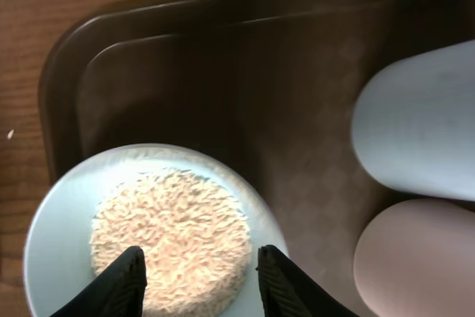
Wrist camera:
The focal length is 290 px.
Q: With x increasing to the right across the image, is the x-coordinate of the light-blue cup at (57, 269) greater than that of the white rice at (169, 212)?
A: no
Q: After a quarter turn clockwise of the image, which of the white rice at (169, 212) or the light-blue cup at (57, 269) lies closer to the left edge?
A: the light-blue cup
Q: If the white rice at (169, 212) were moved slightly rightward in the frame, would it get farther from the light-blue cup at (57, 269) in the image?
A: yes
